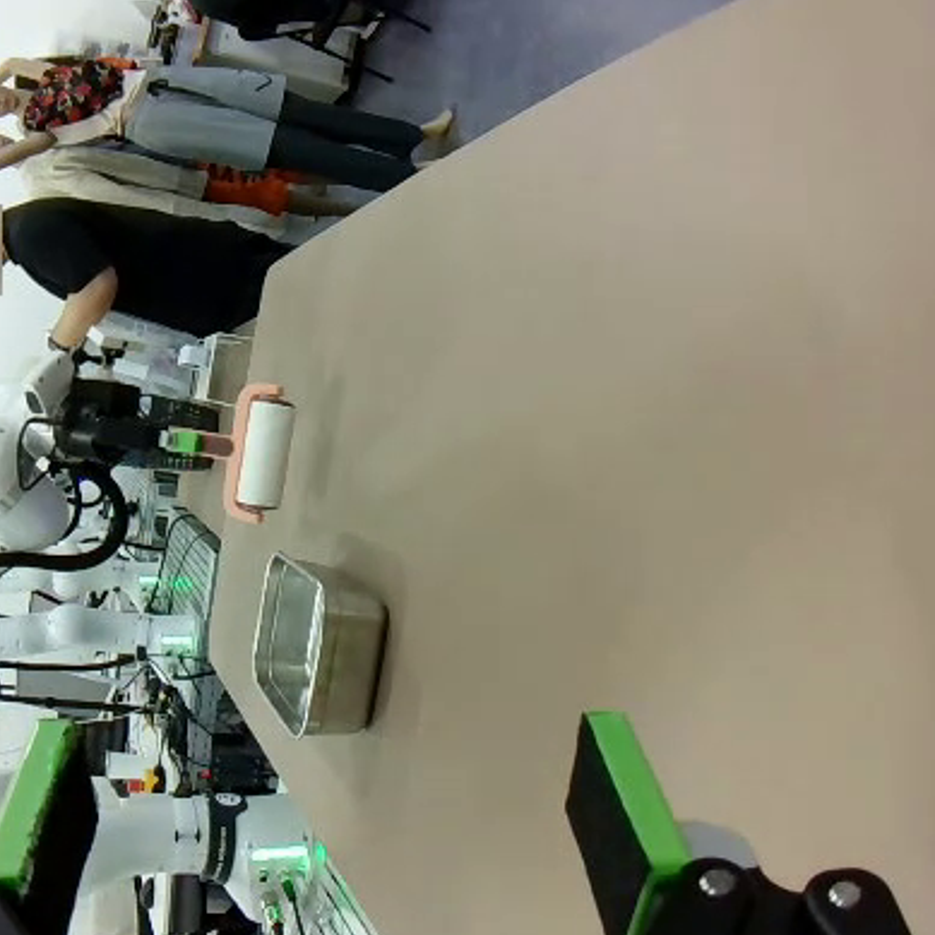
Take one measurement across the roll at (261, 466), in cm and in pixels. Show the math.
Physical size ≈ 10.0 cm
Endpoints: (256, 505), (272, 403)
Apparent size = √((272 − 256)² + (505 − 403)²) = 103 px
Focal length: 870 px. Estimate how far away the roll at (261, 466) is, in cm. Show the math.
Depth = focal length × physical size ÷ apparent size = 870 × 10.0 ÷ 103 = 84.5 cm
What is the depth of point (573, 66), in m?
2.067
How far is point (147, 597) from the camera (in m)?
2.990
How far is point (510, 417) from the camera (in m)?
0.525
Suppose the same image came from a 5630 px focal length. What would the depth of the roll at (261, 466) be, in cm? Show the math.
Depth = focal length × physical size ÷ apparent size = 5630 × 10.0 ÷ 103 = 546.6 cm
